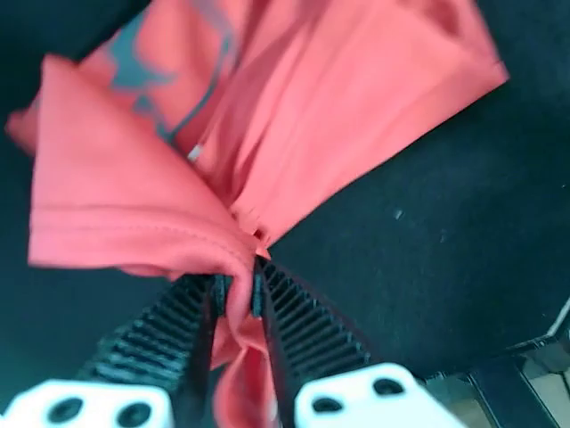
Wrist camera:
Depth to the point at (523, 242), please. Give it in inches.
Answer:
9.8
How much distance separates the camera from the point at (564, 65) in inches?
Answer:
7.9
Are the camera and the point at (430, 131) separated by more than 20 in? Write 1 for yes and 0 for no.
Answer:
0
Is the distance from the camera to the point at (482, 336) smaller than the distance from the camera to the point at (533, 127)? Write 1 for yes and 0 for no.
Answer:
0
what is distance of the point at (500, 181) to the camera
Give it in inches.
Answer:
9.0
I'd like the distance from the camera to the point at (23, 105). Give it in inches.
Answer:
7.2
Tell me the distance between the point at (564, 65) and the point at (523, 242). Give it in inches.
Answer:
4.1
